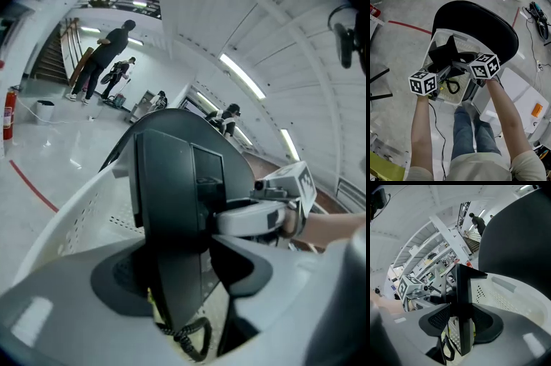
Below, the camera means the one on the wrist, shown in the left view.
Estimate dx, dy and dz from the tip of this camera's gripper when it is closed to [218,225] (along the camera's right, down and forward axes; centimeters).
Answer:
(3.2, -0.7, 0.3)

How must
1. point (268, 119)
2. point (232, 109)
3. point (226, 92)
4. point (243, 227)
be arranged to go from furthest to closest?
point (226, 92), point (268, 119), point (232, 109), point (243, 227)

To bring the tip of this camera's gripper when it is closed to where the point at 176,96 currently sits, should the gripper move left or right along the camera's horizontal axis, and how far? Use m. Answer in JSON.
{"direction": "left", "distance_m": 0.209}

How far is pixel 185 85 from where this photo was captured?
9.879 feet

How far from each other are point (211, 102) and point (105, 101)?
3.770m

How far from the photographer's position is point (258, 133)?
3822 millimetres

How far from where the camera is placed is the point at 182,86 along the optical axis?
9.624ft

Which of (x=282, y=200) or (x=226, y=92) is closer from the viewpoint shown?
(x=282, y=200)

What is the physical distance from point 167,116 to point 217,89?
4547 mm

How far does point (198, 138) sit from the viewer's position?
10.19 inches

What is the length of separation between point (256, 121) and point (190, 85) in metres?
2.906

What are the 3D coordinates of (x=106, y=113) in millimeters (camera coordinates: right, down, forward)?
(-1805, -1629, 1964)

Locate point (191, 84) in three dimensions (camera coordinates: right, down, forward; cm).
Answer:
(36.5, -397.5, 345.9)

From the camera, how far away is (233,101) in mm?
3127

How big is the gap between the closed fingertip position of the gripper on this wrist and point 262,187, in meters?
0.152

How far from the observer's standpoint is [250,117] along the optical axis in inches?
127.79

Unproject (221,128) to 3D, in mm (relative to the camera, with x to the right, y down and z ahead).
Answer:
(515, -738, 1321)

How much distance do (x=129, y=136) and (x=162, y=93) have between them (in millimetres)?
3999

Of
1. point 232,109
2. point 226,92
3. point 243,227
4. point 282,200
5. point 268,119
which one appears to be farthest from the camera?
point 226,92

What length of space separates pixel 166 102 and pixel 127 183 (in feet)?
12.832

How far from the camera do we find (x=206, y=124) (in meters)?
0.264

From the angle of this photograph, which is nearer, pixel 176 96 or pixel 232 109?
pixel 232 109

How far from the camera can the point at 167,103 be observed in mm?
3149

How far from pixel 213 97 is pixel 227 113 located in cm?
349.5

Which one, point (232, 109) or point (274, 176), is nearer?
point (274, 176)

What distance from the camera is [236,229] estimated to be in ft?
0.334
